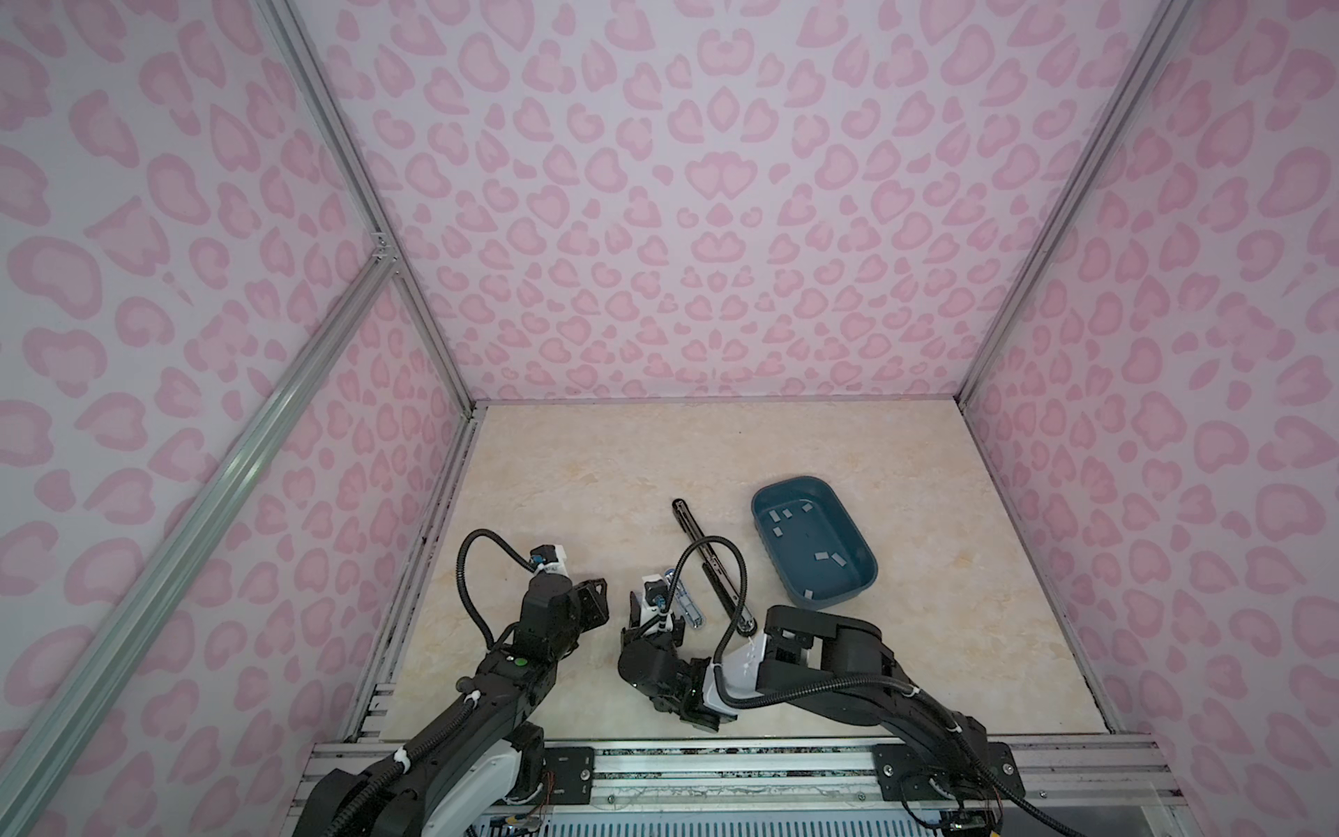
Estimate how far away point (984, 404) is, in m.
1.210
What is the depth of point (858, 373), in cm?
121.5
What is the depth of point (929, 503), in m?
1.055
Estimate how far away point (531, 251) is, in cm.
98.7
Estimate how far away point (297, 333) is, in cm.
76.9
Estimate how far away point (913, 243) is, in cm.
97.5
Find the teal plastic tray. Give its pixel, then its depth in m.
(801, 510), 1.031 m
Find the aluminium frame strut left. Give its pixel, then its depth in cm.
(376, 263), 91.1 cm
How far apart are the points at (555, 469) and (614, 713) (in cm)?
50.6
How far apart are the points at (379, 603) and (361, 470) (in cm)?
24.8
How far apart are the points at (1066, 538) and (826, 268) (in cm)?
67.0
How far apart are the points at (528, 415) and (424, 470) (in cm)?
25.0
